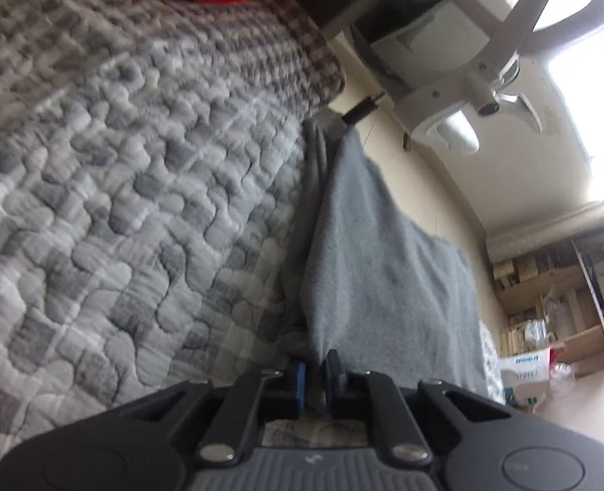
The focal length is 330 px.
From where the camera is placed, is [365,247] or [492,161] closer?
[365,247]

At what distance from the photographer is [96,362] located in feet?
0.347

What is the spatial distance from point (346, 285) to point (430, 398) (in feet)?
0.380

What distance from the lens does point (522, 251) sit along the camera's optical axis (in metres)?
1.991

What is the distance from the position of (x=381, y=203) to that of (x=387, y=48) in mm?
544

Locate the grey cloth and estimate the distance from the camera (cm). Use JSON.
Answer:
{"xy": [377, 251], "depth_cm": 23.2}

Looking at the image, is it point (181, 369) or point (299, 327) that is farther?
point (299, 327)

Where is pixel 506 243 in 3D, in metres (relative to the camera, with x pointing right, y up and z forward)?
(1.466, 0.045, 2.051)

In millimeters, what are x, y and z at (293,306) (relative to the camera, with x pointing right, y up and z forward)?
(-5, -33, 180)

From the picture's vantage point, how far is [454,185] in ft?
6.964

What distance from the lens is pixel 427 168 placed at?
2049 millimetres

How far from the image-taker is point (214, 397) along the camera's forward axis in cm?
8.4

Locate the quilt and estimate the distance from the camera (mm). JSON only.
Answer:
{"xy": [118, 189], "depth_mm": 144}

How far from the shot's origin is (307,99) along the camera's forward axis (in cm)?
50.4

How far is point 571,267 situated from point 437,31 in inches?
82.46

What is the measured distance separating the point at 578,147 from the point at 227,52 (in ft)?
7.762

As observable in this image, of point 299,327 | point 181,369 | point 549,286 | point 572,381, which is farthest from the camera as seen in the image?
point 549,286

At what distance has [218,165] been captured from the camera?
193mm

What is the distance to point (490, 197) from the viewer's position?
206.4 centimetres
